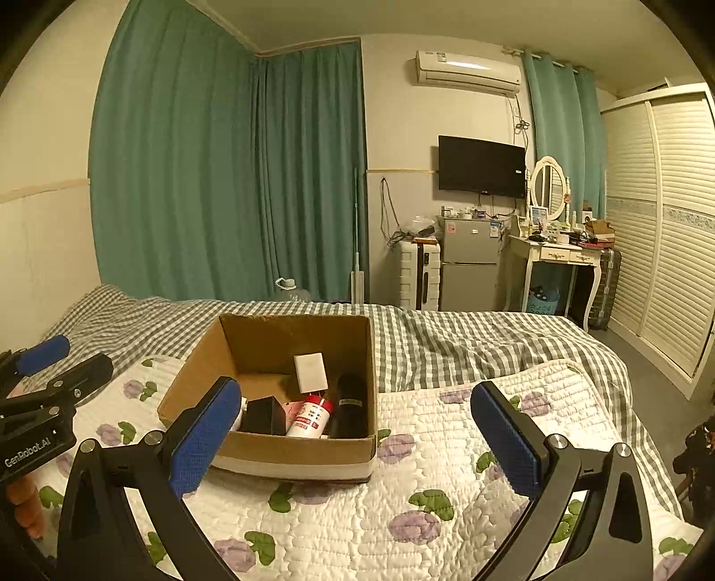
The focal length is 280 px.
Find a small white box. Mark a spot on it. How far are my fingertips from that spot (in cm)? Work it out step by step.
Where the fingertips would meet: pixel (359, 376), depth ≈ 12.9 cm
Small white box: pixel (309, 371), depth ≈ 36.6 cm
Ahead = object depth - fingertip depth = 36.6 - 12.9 = 23.7 cm
Right of the fingertips ≈ -6.6 cm
Down from the fingertips ≈ 6.1 cm
Total distance = √(ahead² + right² + down²) = √(23.7² + (-6.6)² + 6.1²) = 25.3 cm
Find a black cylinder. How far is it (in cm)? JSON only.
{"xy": [351, 405], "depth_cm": 32.4}
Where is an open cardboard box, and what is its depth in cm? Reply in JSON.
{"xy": [250, 452], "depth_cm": 21.6}
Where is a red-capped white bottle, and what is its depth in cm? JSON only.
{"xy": [311, 416], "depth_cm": 29.3}
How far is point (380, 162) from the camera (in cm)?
198.4
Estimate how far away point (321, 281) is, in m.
2.377
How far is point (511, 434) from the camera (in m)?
0.069
